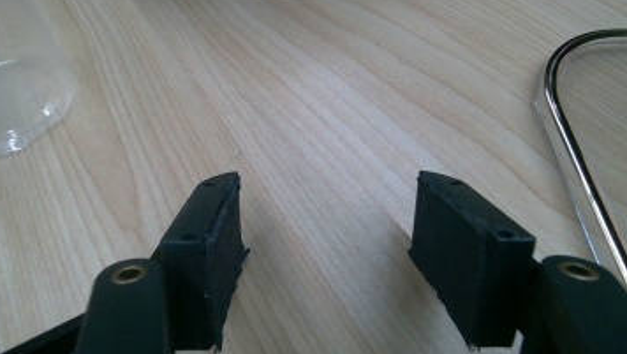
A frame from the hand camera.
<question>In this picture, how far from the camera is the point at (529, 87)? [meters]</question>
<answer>about 0.14 m</answer>
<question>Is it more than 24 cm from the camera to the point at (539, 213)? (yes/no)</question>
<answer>no</answer>
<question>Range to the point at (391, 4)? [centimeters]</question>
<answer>about 17 cm</answer>
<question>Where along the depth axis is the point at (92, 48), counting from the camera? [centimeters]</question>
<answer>about 15 cm</answer>
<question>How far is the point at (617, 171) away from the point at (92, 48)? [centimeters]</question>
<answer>about 19 cm</answer>
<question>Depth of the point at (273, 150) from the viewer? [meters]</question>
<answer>about 0.12 m</answer>
